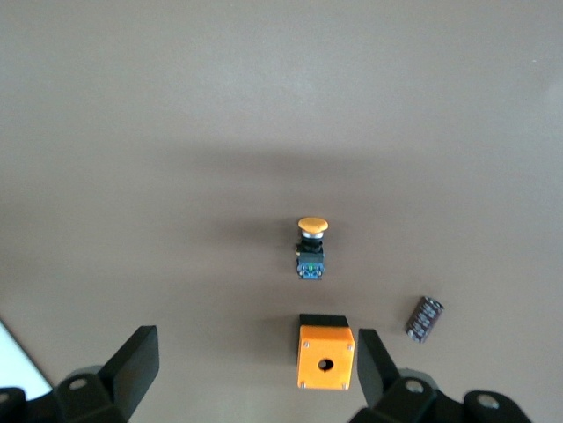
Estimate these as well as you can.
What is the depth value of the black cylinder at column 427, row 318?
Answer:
About 48.4 cm.
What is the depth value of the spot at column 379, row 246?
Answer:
About 47.6 cm.
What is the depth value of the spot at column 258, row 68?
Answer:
About 40.8 cm.
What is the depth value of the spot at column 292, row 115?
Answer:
About 42.4 cm.
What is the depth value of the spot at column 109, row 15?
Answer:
About 39.0 cm.
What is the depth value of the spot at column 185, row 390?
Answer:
About 54.4 cm.
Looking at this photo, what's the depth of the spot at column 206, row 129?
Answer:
Approximately 42.9 cm.
